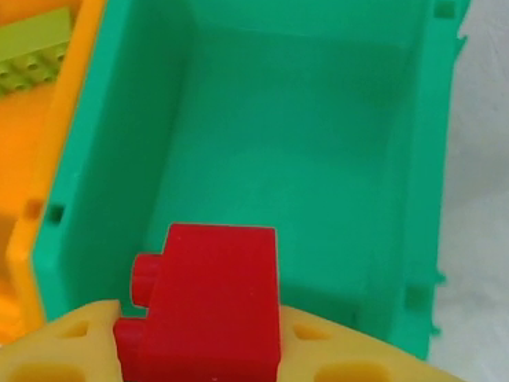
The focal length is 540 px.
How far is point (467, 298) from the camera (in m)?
0.213
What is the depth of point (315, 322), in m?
0.083
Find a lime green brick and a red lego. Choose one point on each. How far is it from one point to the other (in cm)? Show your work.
Lime green brick: at (17, 57), depth ≈ 26.0 cm
Red lego: at (202, 356), depth ≈ 7.0 cm
Difference in the image plane ≈ 10.8 cm
Depth difference = 26.0 - 7.0 = 19.0 cm
Total distance = √(difference in the image plane² + depth difference²) = √(10.8² + 19.0²) = 21.9 cm
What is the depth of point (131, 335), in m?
0.078
